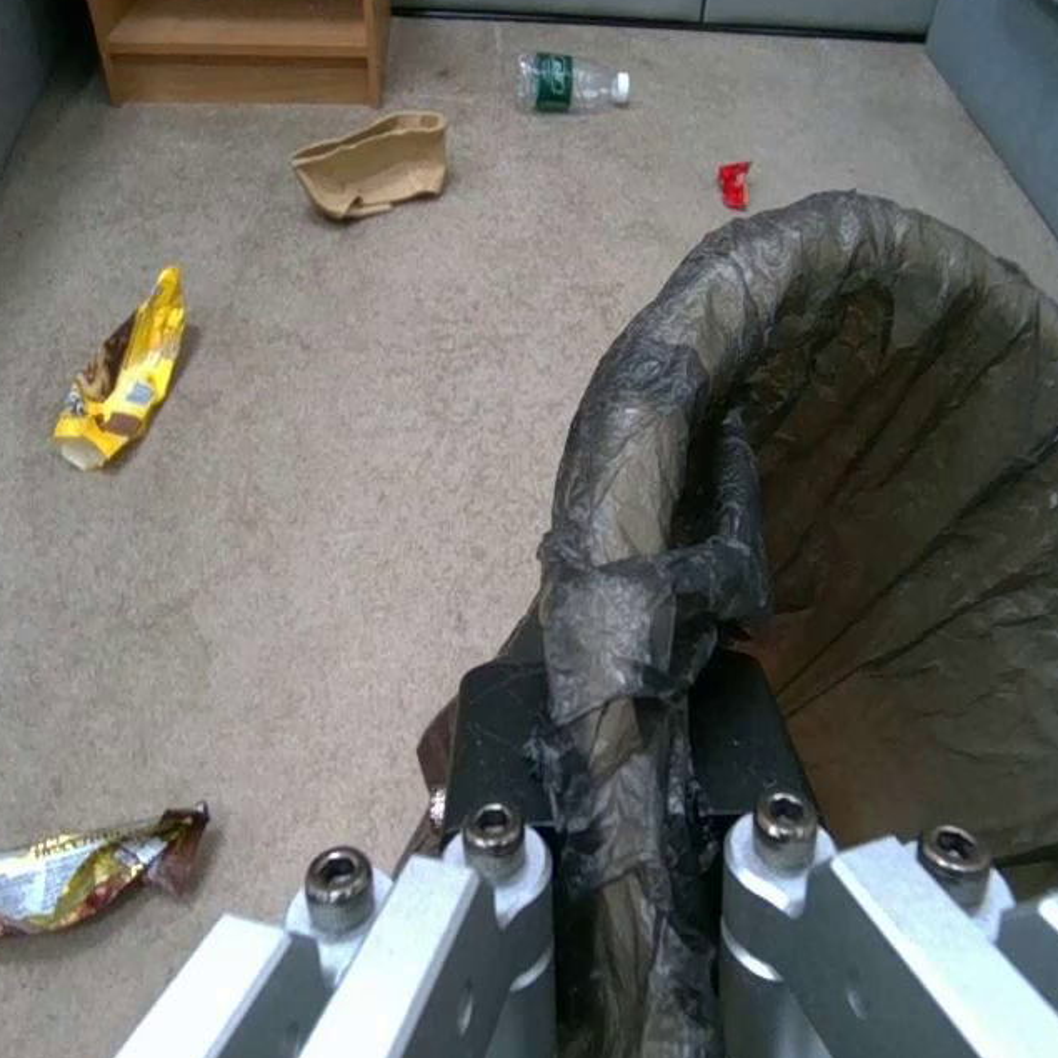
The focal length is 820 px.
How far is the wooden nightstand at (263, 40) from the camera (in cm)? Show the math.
Actual span ≈ 41.4 cm
Endpoints: (97, 40), (387, 40)
Span in the image = 387 - 97 = 290 px
Distance from the camera = focal length × actual span / span in the image = 820 × 41.4 / 290 = 117.1 cm
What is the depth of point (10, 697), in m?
0.63
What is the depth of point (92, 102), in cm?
119.5
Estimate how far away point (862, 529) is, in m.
0.20
